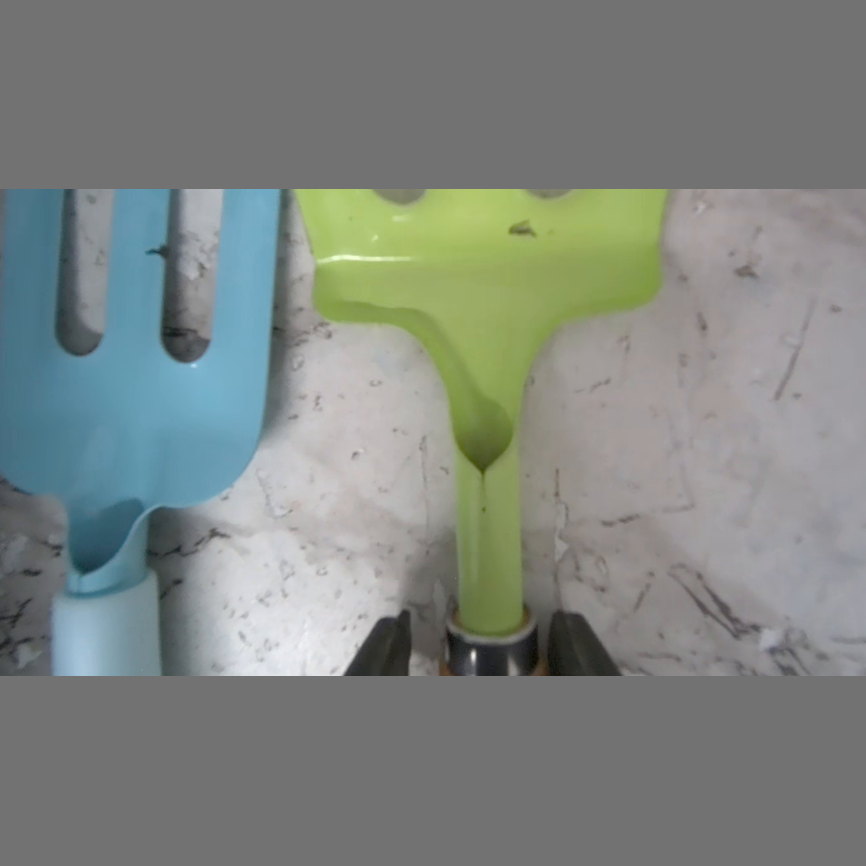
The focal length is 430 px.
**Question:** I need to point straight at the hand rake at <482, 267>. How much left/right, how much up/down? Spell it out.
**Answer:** right by two millimetres, up by seventy-two millimetres

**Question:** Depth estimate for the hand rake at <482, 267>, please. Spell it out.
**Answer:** eighty-six millimetres

